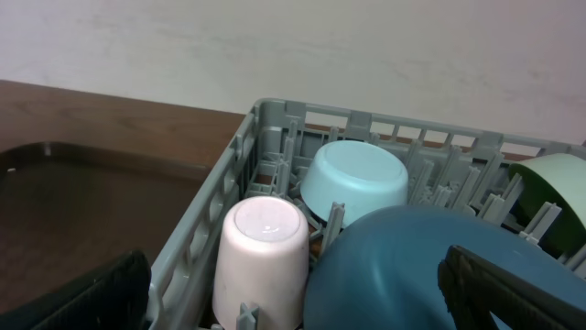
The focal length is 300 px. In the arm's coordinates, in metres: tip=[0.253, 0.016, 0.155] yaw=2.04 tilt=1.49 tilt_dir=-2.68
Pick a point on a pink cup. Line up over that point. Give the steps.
Pink cup: at (263, 255)
Spot straight below the gripper: below the picture
Gap right in the picture ≈ -0.011 m
Gap up in the picture ≈ 0.064 m
Picture right, in the arm's axes = (cos(yaw), sin(yaw)) = (cos(2.04), sin(2.04)) = (-0.452, 0.892)
Picture up, in the arm's axes = (-sin(yaw), cos(yaw)) = (-0.892, -0.452)
Move = gap right * picture right + gap up * picture up = -0.011 * (-0.452, 0.892) + 0.064 * (-0.892, -0.452) = (-0.052, -0.039) m
Goal = tip + move = (0.253, 0.016) + (-0.052, -0.039) = (0.201, -0.023) m
Distance to move = sqrt((-0.052)^2 + (-0.039)^2) = 0.065 m
Lined up before moving (within 0.02 m)? 0.065 >= 0.02, so no
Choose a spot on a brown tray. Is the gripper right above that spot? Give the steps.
Brown tray: at (94, 202)
Spot straight below the gripper: below the picture
Gap right in the picture ≈ -0.215 m
Gap up in the picture ≈ 0.210 m
Picture right, in the arm's axes = (cos(yaw), sin(yaw)) = (cos(2.04), sin(2.04)) = (-0.452, 0.892)
Picture up, in the arm's axes = (-sin(yaw), cos(yaw)) = (-0.892, -0.452)
Move = gap right * picture right + gap up * picture up = -0.215 * (-0.452, 0.892) + 0.210 * (-0.892, -0.452) = (-0.090, -0.287) m
Goal = tip + move = (0.253, 0.016) + (-0.090, -0.287) = (0.163, -0.271) m
Distance to move = sqrt((-0.090)^2 + (-0.287)^2) = 0.301 m
Lined up (within 0.02 m)? 0.301 >= 0.02, so no
